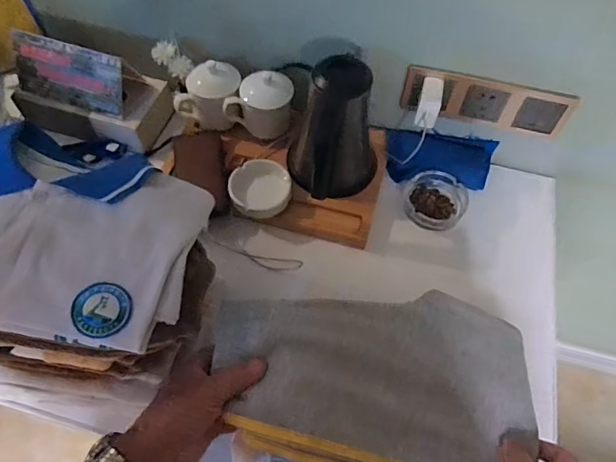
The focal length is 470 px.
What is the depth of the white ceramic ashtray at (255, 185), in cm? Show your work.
Opposite edges: (227, 187), (291, 187)
True size: about 10.6 cm
Size in the image = 291 - 227 = 64 px
Depth = focal length * true size / size in the image = 470 * 10.6 / 64 = 77.8 cm
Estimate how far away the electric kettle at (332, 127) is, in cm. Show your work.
Opposite edges: (326, 56), (334, 198)
True size: about 22.0 cm
Size in the image = sqrt((334 - 326)^2 + (198 - 56)^2) = 142 px
Depth = focal length * true size / size in the image = 470 * 22.0 / 142 = 72.8 cm
